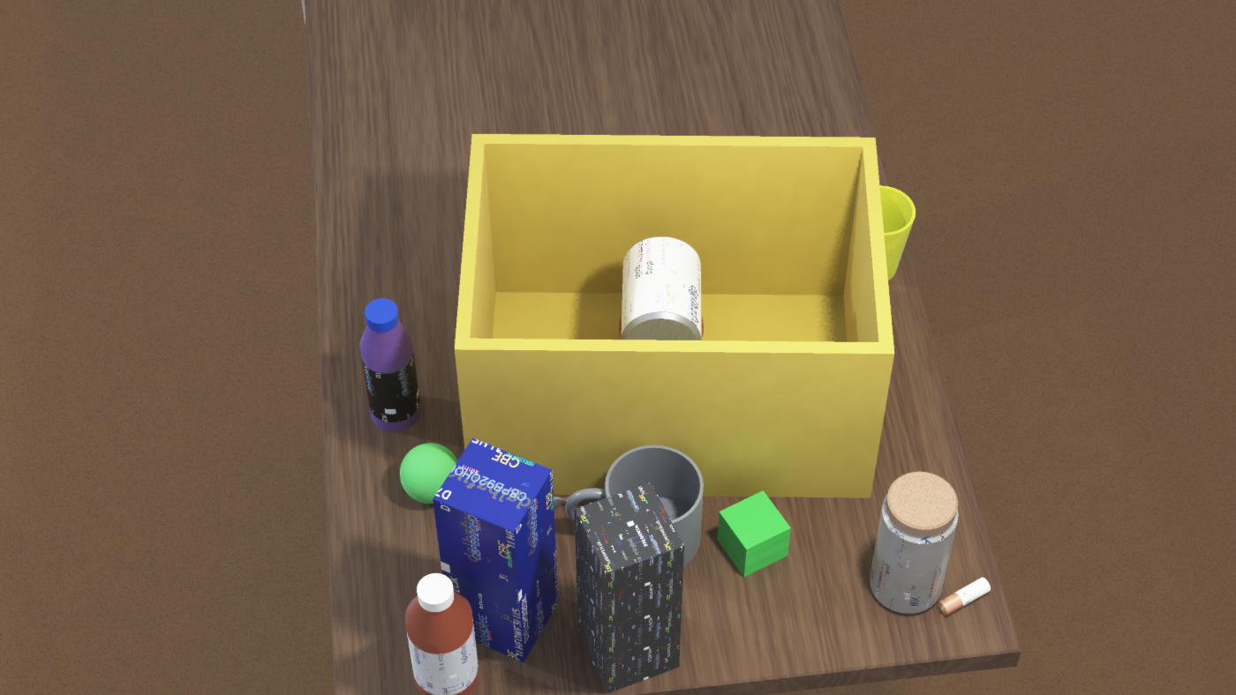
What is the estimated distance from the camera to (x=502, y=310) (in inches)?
82.23

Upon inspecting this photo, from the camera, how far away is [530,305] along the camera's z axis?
209.3 cm

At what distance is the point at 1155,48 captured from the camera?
11.963 ft

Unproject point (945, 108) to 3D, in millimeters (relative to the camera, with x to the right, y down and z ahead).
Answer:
(566, -412, 3553)

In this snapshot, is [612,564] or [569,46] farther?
[569,46]

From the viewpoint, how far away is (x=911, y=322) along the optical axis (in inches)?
81.97

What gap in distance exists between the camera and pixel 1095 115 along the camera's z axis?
354.3cm

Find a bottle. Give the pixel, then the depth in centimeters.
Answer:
[389, 368], 192.0 centimeters

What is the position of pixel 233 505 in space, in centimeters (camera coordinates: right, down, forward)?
(-56.8, 23.4, 304.1)

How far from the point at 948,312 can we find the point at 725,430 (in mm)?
1471

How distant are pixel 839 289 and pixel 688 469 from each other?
31.4 centimetres

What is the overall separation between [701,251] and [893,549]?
0.405 meters

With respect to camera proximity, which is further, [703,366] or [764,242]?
[764,242]

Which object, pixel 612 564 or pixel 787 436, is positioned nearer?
pixel 612 564

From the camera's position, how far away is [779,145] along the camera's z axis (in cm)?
193.2

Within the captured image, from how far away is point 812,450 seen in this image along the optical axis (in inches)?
74.39

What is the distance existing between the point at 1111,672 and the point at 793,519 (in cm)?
110.6

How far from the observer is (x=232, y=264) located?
333.6cm
